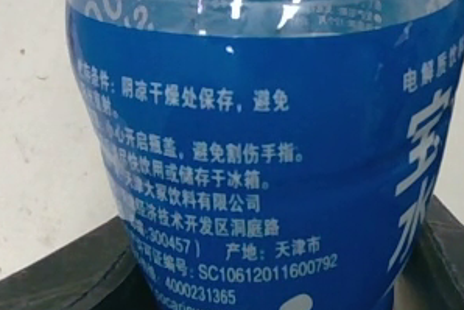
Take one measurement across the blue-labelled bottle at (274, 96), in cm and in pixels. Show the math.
Physical size ≈ 4.6 cm
Edge pixels: (84, 96), (453, 96)
Size in pixels = 453 − 84 = 369 px
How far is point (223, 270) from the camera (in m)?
0.084
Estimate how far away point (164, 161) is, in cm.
7.7
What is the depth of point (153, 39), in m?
0.072
